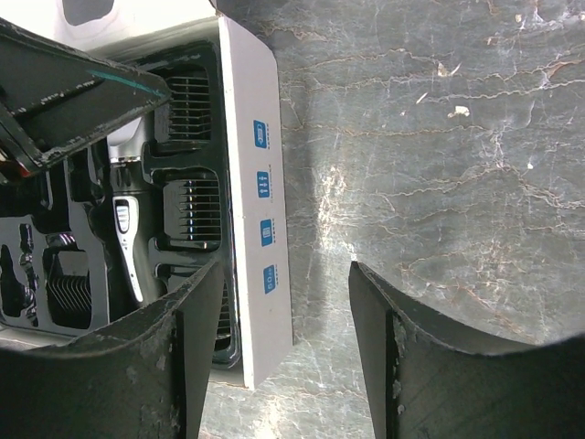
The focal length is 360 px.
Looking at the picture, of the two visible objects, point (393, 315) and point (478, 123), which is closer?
point (393, 315)

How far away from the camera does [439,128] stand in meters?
0.20

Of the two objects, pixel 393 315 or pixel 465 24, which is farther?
pixel 465 24

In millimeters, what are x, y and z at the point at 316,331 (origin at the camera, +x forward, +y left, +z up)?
(248, -18, -77)

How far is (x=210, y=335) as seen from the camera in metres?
0.13

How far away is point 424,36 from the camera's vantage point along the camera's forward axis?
203 millimetres

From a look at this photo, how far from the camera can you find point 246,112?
20.1cm

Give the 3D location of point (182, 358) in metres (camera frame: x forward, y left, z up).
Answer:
(0.093, 0.028, -0.036)

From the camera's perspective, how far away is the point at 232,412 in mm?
286

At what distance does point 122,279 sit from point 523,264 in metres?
0.26

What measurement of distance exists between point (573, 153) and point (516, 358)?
0.19 metres

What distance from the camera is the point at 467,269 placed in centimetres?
20.6

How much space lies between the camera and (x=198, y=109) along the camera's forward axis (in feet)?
0.68

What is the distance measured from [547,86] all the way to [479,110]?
32 millimetres

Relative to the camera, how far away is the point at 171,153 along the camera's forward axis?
220mm

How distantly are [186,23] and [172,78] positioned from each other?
33 millimetres

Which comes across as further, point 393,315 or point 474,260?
point 474,260

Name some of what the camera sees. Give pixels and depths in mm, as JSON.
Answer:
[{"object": "clipper", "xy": [129, 241], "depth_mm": 243}, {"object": "grey desk", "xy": [439, 165], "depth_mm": 206}]
